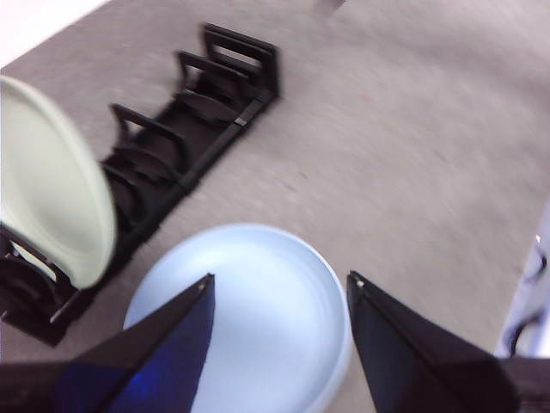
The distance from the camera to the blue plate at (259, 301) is 15.0 inches.
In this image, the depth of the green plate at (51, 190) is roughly 14.6 inches.
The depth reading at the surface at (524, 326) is 14.1 inches.
